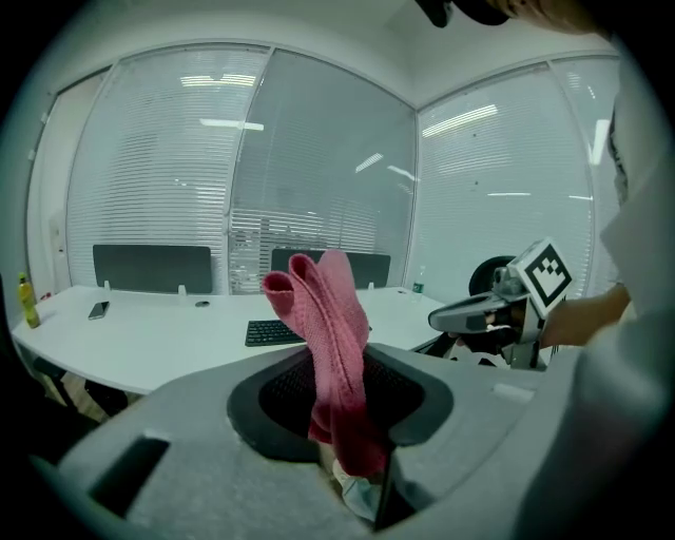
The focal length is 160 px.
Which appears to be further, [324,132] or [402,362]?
[324,132]

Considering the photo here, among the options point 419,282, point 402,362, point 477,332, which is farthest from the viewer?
point 419,282

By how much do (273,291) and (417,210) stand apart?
4.442ft

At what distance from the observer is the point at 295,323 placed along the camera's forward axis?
0.102 metres

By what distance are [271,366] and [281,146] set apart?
99.1 cm

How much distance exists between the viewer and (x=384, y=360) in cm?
7.7

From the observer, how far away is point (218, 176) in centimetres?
61.1

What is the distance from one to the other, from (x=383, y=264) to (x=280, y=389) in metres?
1.109

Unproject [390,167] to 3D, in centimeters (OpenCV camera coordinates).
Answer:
(39.0, -73.8, 103.2)

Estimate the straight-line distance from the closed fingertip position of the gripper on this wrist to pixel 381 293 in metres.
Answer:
0.986

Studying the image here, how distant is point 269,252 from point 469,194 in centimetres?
126.8

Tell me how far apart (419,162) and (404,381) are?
1540mm

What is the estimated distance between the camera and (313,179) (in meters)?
0.830

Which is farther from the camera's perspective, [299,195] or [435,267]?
[435,267]

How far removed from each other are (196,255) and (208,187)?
33.9 cm

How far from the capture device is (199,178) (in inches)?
22.49

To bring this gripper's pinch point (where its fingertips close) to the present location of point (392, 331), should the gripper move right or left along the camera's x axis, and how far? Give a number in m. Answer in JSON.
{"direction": "right", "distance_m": 0.208}

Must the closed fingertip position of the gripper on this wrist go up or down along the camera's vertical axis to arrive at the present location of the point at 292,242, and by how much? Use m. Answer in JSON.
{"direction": "up", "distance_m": 0.191}

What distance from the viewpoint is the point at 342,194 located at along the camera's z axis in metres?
0.920

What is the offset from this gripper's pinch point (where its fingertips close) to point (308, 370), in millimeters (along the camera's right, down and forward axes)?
(-26, 9, -25)

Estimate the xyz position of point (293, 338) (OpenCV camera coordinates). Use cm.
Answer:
(-14.1, 22.8, 47.5)

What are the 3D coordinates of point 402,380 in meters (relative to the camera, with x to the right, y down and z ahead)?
(0.030, 0.053, 0.062)

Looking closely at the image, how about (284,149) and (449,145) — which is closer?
(284,149)

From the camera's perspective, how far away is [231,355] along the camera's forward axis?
362 mm

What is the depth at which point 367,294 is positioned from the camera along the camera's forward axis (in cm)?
99.0

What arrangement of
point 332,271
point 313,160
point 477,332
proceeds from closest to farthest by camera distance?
point 332,271
point 477,332
point 313,160

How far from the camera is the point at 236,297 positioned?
0.726m
